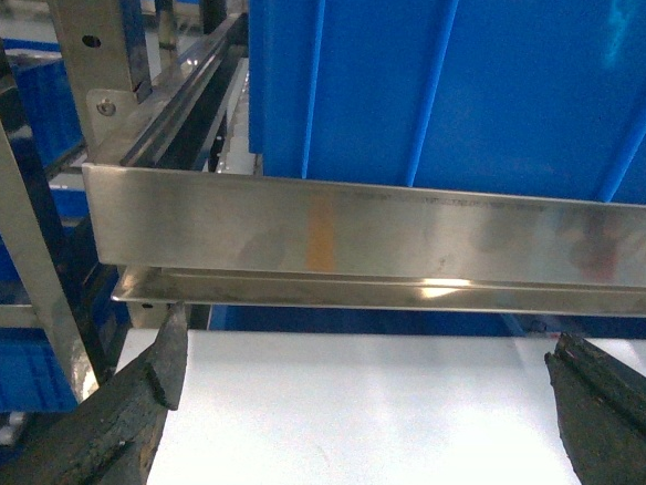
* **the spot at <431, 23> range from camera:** 9 inches
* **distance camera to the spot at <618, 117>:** 11 inches
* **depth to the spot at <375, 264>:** 12 inches
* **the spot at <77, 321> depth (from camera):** 19 inches
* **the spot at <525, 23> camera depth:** 9 inches
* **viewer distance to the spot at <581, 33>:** 10 inches
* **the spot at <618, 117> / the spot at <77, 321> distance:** 21 inches
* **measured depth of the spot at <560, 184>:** 12 inches
